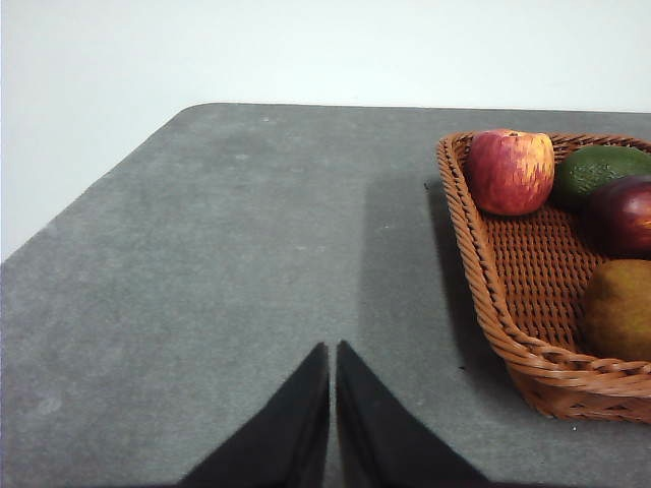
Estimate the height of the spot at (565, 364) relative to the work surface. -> Approx. 2.3 inches
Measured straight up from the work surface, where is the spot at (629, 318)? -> Approx. 1.9 inches
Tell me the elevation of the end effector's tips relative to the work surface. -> Approx. 4.5 inches
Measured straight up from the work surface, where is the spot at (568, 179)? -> Approx. 1.7 inches
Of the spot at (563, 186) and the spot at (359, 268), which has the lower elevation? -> The spot at (359, 268)
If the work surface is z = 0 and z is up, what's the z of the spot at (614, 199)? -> Approx. 2.2 inches
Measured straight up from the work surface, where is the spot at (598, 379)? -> Approx. 2.3 inches
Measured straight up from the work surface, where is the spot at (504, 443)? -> Approx. 0.0 inches
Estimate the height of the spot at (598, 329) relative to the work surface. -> Approx. 1.5 inches
